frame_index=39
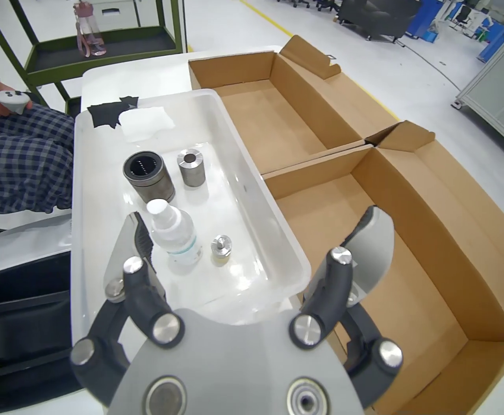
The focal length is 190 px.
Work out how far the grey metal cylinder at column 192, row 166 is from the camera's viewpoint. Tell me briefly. Looks like 27.2 centimeters.
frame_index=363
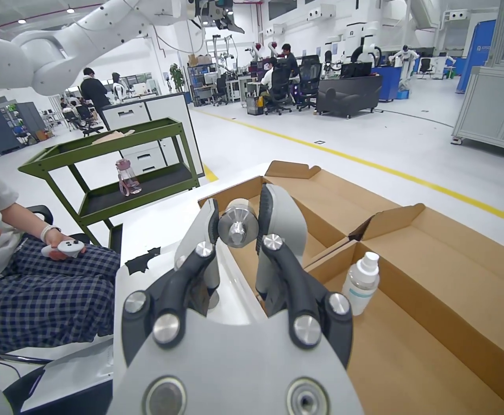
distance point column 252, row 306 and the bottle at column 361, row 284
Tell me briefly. I'd say 15.1 centimeters.
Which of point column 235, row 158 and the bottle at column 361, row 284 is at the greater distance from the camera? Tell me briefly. Point column 235, row 158 sits farther back.
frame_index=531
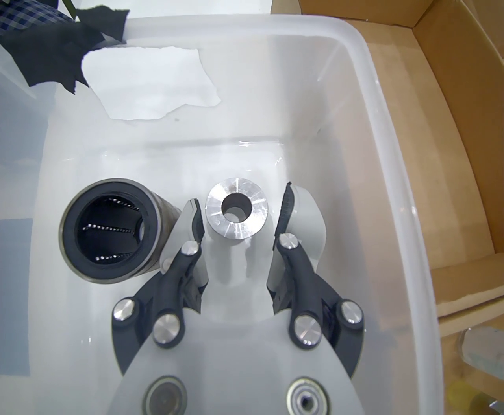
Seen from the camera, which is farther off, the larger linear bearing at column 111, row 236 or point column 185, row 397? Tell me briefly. Probably the larger linear bearing at column 111, row 236.
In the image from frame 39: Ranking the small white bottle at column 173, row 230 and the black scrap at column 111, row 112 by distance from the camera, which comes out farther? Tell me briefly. That would be the black scrap.
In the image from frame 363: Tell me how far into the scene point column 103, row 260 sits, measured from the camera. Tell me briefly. Roughly 61.6 centimeters.
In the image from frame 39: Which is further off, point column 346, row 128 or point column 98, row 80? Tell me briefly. Point column 98, row 80 is farther.
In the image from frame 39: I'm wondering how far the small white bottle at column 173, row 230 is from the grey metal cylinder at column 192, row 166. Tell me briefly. Roughly 13.1 centimeters.
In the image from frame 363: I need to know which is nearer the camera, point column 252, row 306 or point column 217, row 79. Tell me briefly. Point column 252, row 306, I think.
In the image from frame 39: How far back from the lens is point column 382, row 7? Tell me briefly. Roughly 238.6 centimeters.
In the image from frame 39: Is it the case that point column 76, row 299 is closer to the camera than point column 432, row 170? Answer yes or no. Yes.
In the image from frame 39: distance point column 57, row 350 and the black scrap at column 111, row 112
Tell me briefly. Around 58.5 centimeters, point to point.
